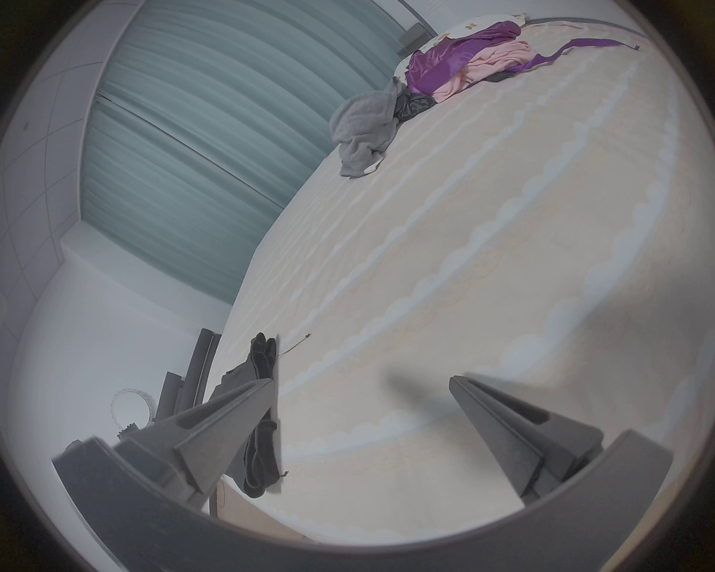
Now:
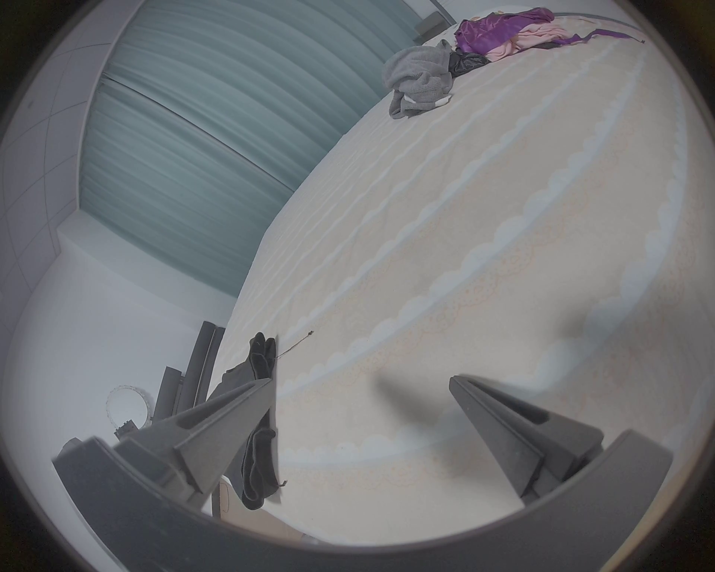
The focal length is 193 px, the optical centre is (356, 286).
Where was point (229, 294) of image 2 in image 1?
[225, 302]
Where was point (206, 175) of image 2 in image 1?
[199, 193]
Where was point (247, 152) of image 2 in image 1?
[237, 171]
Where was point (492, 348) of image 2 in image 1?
[302, 422]
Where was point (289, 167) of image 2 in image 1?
[278, 185]
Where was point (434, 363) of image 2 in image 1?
[287, 419]
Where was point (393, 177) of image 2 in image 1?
[314, 261]
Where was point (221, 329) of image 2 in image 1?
[218, 335]
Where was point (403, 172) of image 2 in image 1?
[318, 260]
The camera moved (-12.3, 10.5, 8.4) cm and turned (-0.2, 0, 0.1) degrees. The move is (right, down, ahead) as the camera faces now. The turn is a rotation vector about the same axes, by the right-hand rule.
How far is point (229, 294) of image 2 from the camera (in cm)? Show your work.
Match in image 1: (225, 302)
Lens distortion: too large to triangulate
Depth ≈ 220.9 cm
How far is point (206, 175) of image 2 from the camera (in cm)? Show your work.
Match in image 1: (199, 193)
Lens distortion: too large to triangulate
Depth ≈ 121.7 cm
